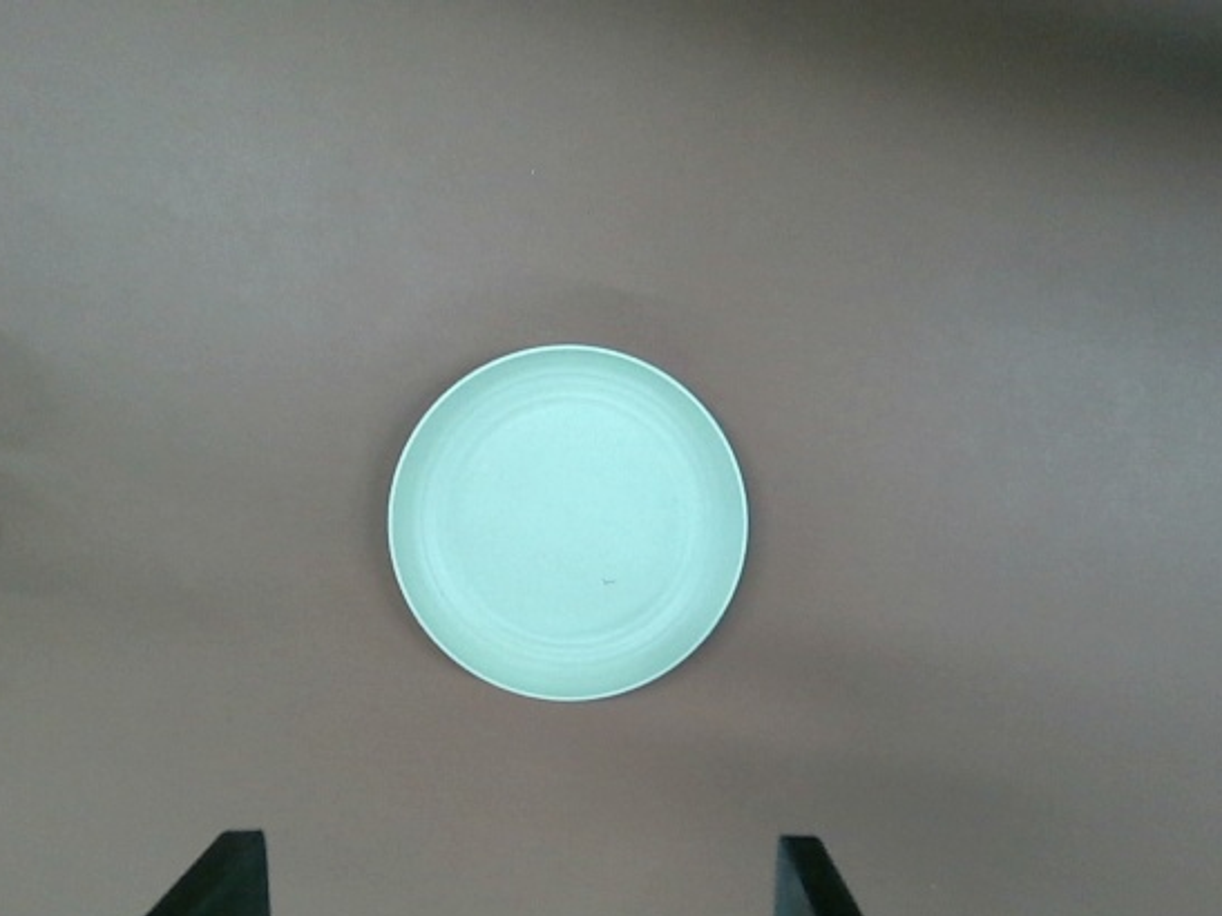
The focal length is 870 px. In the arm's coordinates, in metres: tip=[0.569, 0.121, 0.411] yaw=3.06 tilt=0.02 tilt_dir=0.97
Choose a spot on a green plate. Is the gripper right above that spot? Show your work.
Green plate: at (570, 521)
Spot straight below the gripper: (569, 551)
Error right in the image: about 0.001 m
Error up in the image: about 0.019 m
Image right, in the arm's axes = (cos(yaw), sin(yaw)) = (cos(3.06), sin(3.06)) = (-0.997, 0.082)
Image up, in the arm's axes = (-sin(yaw), cos(yaw)) = (-0.082, -0.997)
Move = error right * image right + error up * image up = 0.001 * (-0.997, 0.082) + 0.019 * (-0.082, -0.997) = (-0.003, -0.019) m
Target = tip + move = (0.569, 0.121) + (-0.003, -0.019) = (0.566, 0.102) m
Distance to move = sqrt((-0.003)^2 + (-0.019)^2) = 0.019 m
Lined up (within 0.02 m)? 0.019 < 0.02, so yes
